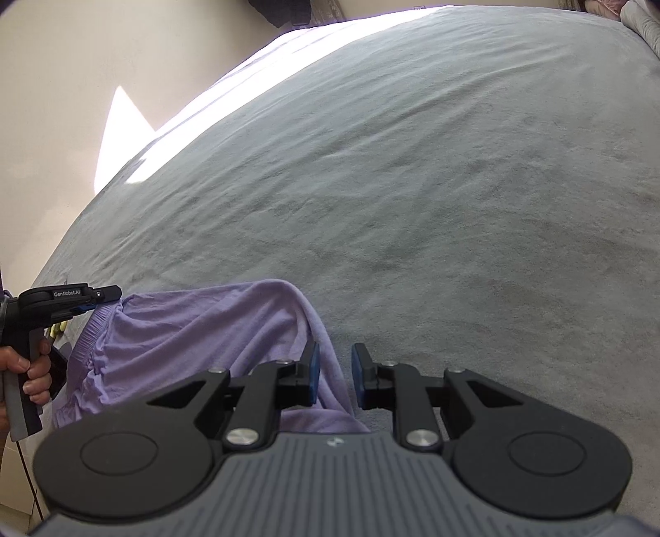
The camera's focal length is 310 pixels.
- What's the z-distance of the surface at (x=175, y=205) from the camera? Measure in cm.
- Around 40.9 centimetres.
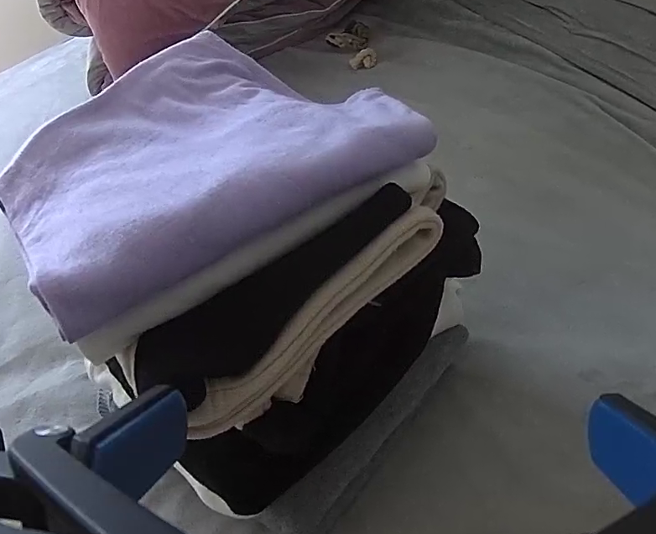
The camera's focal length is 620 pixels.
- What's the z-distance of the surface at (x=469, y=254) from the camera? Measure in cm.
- Around 26.2 centimetres.
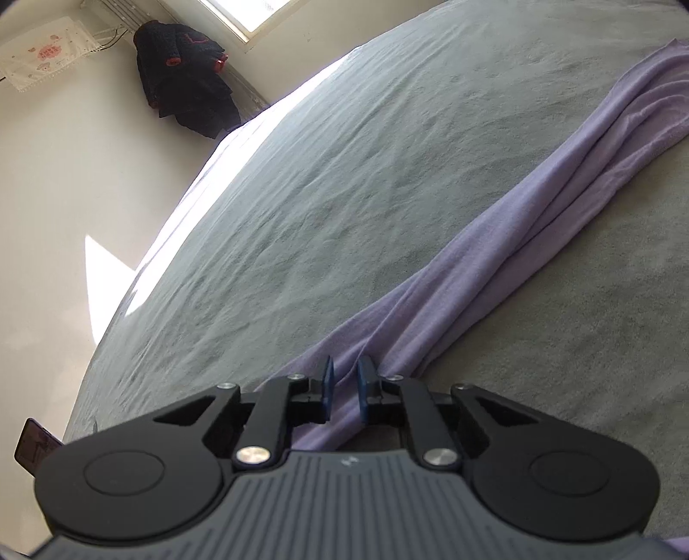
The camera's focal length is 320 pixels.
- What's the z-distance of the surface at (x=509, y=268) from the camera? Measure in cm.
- Around 12.8 centimetres.
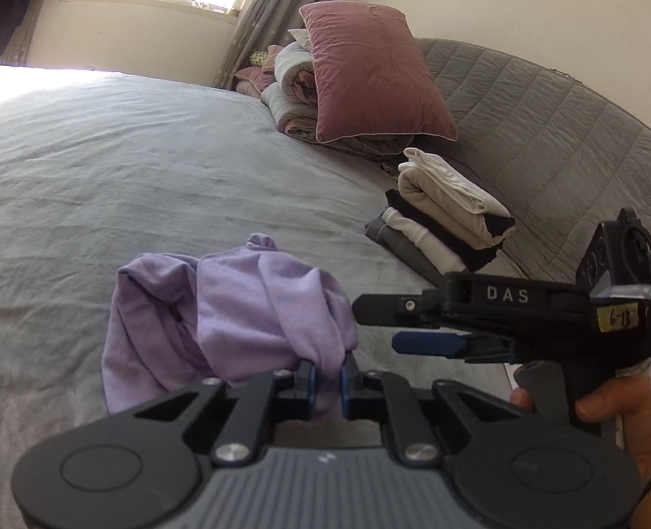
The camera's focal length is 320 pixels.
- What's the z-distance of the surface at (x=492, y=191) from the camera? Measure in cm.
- Around 86.4 centimetres.
